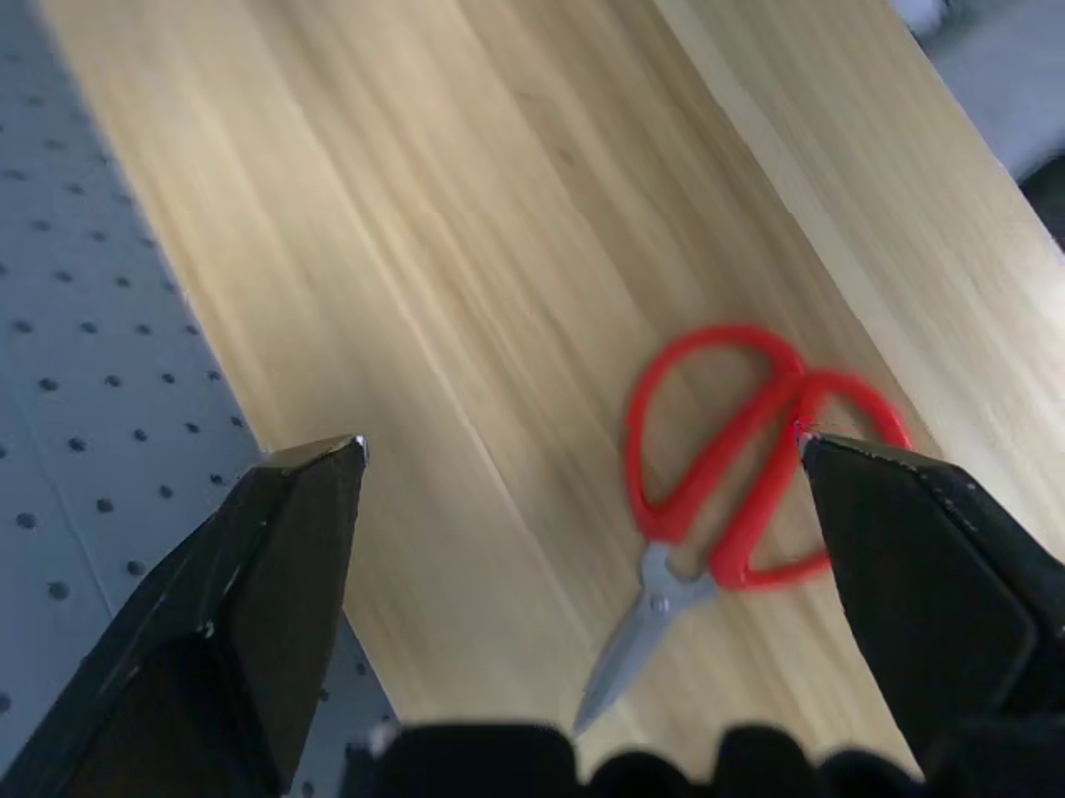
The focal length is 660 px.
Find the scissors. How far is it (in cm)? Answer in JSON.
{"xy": [796, 391], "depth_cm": 21.2}
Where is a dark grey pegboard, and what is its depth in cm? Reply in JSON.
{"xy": [127, 441], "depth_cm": 24.0}
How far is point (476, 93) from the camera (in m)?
0.246
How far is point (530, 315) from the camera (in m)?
0.245
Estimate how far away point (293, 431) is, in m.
0.291
